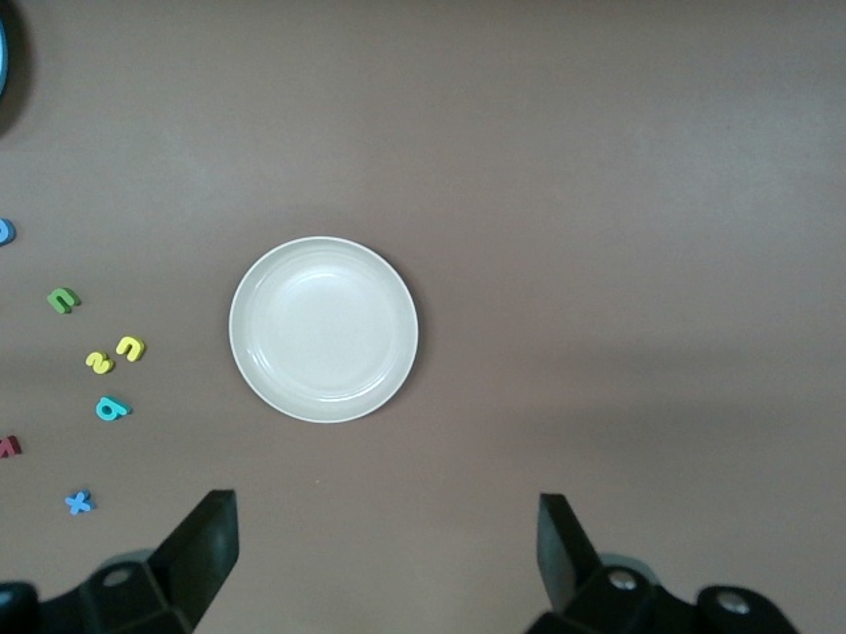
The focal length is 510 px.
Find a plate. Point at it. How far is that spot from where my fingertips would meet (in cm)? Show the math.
Where the fingertips would meet: pixel (392, 505), depth ≈ 16.4 cm
Plate: pixel (321, 316), depth ≈ 55.3 cm
Forward = object depth − fingertip depth = 55.3 − 16.4 = 38.9 cm
Right of the fingertips ≈ -10.2 cm
Down from the fingertips ≈ -6.3 cm
Straight-line distance = √(forward² + right² + down²) = √(38.9² + (-10.2)² + (-6.3)²) = 40.7 cm
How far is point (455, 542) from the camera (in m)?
0.596
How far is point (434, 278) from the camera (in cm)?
55.0
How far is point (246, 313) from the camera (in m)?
0.543
